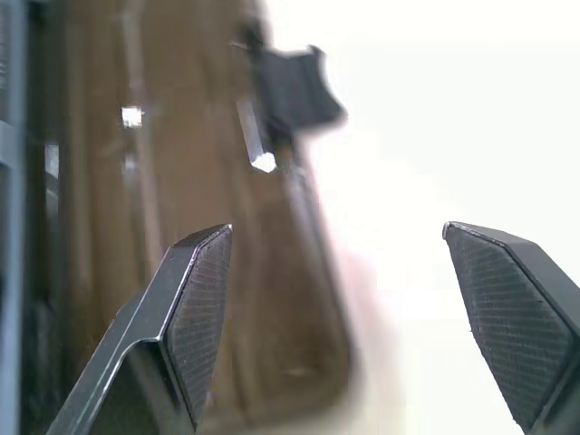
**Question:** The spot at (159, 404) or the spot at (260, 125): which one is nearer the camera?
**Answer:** The spot at (159, 404)

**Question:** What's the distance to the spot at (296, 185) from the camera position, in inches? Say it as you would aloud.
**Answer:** Five inches

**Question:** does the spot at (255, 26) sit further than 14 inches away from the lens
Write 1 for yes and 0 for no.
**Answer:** 0

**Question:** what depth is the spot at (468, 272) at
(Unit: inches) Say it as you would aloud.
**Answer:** Four inches

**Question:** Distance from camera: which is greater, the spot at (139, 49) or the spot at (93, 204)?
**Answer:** The spot at (139, 49)

